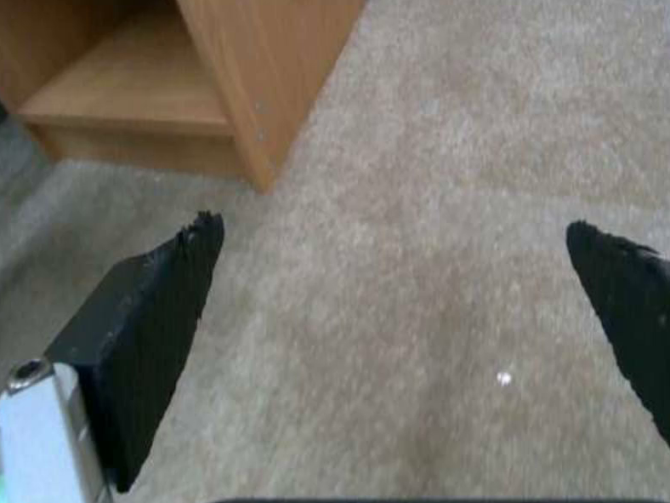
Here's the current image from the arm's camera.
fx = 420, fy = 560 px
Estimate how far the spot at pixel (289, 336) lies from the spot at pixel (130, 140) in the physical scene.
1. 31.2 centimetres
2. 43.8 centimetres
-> 1
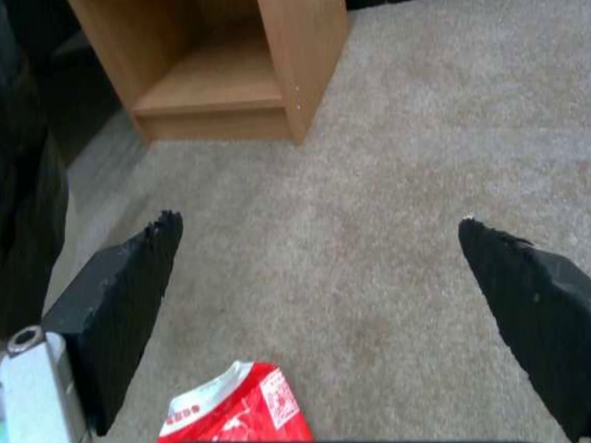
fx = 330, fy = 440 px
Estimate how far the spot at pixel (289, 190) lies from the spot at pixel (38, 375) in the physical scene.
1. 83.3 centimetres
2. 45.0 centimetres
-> 2
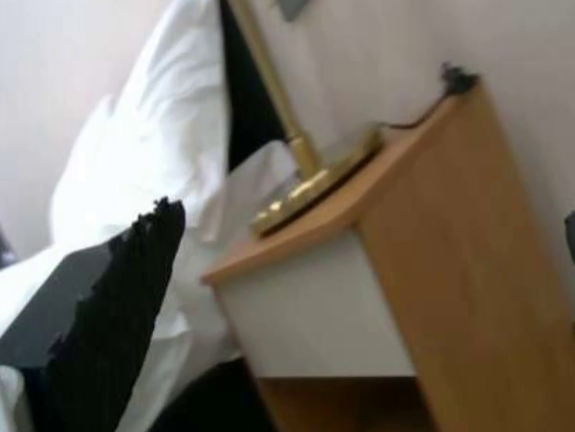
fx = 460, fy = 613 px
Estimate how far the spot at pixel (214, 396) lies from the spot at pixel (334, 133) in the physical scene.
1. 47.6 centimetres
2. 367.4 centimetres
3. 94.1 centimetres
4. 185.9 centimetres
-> 1
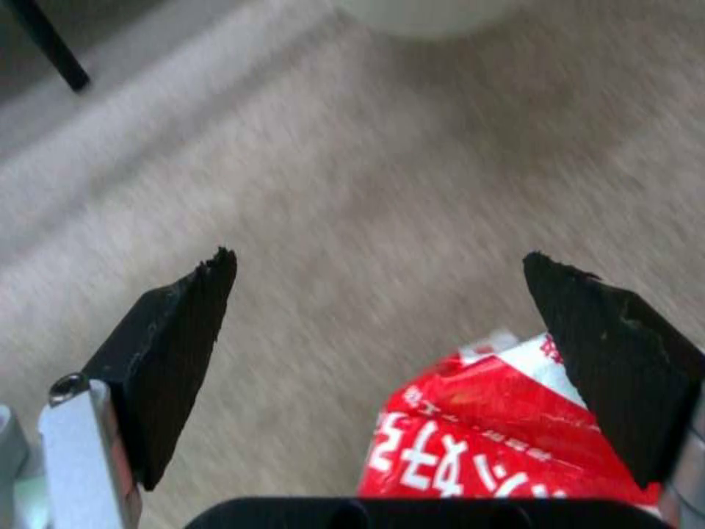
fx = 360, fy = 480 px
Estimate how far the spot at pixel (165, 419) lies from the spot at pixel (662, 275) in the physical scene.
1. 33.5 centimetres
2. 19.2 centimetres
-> 2
